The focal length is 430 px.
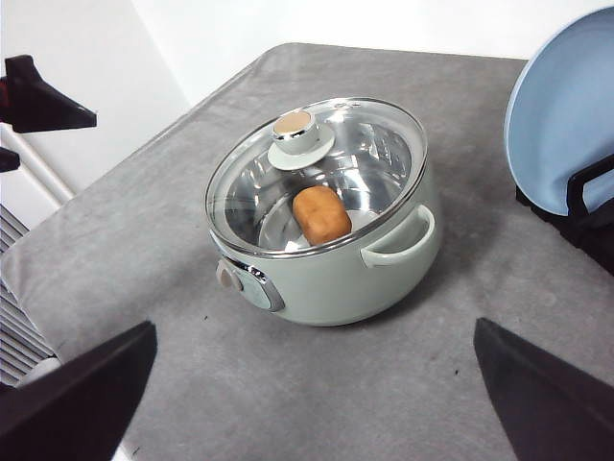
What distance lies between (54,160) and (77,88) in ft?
0.77

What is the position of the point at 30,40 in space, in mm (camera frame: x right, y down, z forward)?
(-798, -527, 1213)

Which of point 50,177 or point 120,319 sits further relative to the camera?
point 50,177

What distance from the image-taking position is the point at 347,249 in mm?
373

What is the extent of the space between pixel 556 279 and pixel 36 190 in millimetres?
1458

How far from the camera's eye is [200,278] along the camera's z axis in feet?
1.94

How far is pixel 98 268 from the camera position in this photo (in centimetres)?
67.4

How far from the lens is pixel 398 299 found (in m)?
0.44

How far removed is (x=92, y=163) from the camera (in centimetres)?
145.8

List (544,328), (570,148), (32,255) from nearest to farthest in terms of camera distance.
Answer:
1. (544,328)
2. (570,148)
3. (32,255)

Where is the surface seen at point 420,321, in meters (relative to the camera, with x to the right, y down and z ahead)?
(0.108, 0.094, 0.447)

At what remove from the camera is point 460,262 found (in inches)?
18.96

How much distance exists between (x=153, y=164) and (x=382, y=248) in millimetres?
610

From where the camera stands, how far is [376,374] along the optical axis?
421mm

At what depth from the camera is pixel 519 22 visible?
68.4 centimetres

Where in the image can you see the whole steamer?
[331, 286]

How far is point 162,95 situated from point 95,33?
0.29m

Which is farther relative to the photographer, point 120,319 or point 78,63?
point 78,63
